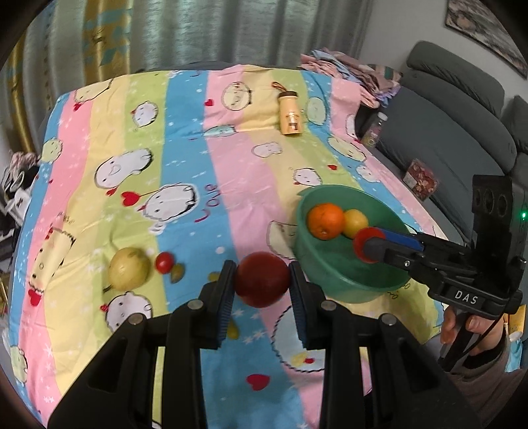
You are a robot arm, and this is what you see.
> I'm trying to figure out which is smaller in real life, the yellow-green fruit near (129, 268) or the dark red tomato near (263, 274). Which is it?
dark red tomato
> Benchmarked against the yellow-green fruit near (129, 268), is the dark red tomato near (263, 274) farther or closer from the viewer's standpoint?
closer
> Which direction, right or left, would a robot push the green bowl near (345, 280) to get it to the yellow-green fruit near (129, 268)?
left
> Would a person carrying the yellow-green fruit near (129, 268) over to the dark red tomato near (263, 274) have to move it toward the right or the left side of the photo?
right
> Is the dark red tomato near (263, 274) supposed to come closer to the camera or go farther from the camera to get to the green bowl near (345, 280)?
farther
